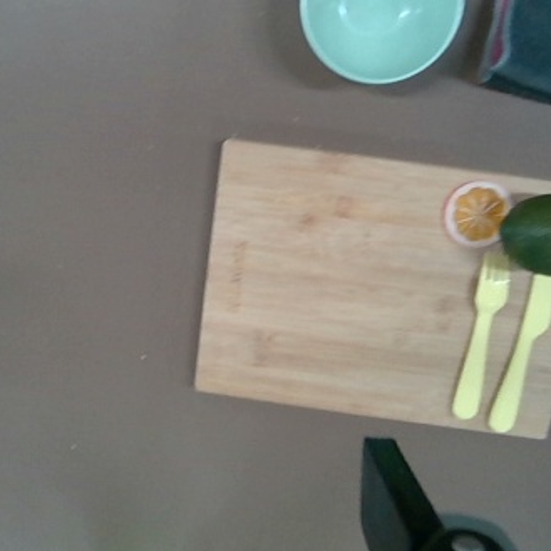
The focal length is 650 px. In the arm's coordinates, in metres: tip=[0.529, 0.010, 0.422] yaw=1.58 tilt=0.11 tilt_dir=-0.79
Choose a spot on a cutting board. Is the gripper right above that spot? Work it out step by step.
Cutting board: at (340, 288)
Spot straight below the gripper: (240, 194)
Gap right in the picture ≈ 0.087 m
Gap up in the picture ≈ -0.085 m
Picture right, in the arm's axes = (cos(yaw), sin(yaw)) = (cos(1.58), sin(1.58)) = (-0.009, 1.000)
Picture up, in the arm's axes = (-sin(yaw), cos(yaw)) = (-1.000, -0.009)
Move = gap right × picture right + gap up × picture up = 0.087 × (-0.009, 1.000) + (-0.085) × (-1.000, -0.009) = (0.084, 0.088) m
Goal = tip + move = (0.529, 0.010) + (0.084, 0.088) = (0.613, 0.098) m
Length of the move = √(0.084² + 0.088²) = 0.122 m
Lined up (within 0.02 m)? 0.122 ≥ 0.02, so no
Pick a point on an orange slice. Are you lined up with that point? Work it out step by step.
Orange slice: at (474, 210)
Spot straight below the gripper: (240, 194)
Gap right in the picture ≈ 0.197 m
Gap up in the picture ≈ -0.013 m
Picture right, in the arm's axes = (cos(yaw), sin(yaw)) = (cos(1.58), sin(1.58)) = (-0.009, 1.000)
Picture up, in the arm's axes = (-sin(yaw), cos(yaw)) = (-1.000, -0.009)
Move = gap right × picture right + gap up × picture up = 0.197 × (-0.009, 1.000) + (-0.013) × (-1.000, -0.009) = (0.011, 0.197) m
Goal = tip + move = (0.529, 0.010) + (0.011, 0.197) = (0.540, 0.207) m
Length of the move = √(0.011² + 0.197²) = 0.197 m
Lined up (within 0.02 m)? 0.197 ≥ 0.02, so no
